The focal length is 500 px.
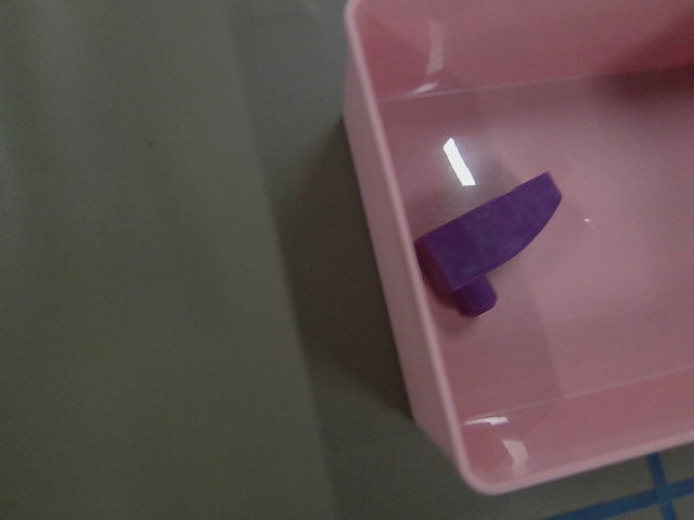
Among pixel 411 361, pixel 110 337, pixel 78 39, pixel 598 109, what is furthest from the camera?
pixel 598 109

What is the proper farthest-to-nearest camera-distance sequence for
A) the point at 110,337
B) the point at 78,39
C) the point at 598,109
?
the point at 598,109 → the point at 78,39 → the point at 110,337

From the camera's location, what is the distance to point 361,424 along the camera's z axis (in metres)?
0.309

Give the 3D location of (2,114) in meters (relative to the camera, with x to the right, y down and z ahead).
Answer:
(-0.213, -0.092, 0.309)

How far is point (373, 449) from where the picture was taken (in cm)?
30.8

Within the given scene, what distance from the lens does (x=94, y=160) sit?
312 mm

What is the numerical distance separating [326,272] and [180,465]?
0.142 m

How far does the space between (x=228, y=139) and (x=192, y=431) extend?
0.182 metres

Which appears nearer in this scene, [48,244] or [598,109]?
[48,244]

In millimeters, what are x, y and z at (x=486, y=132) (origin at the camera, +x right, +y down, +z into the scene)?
(96, -91, 351)

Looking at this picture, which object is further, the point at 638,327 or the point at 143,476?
the point at 638,327

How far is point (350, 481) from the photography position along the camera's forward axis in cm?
30.3

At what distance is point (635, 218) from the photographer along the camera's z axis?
1.166 feet

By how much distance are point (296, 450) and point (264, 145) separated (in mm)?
192

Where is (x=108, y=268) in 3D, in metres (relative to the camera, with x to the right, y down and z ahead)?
(-0.144, 0.003, 0.304)

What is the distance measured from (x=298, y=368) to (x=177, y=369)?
0.072m

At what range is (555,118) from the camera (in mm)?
360

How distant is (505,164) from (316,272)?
15.2 cm

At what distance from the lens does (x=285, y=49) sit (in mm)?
341

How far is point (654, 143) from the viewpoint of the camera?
0.368 metres

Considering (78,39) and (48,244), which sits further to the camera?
(78,39)

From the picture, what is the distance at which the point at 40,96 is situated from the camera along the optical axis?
1.030 ft

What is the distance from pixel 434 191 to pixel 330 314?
0.355 feet
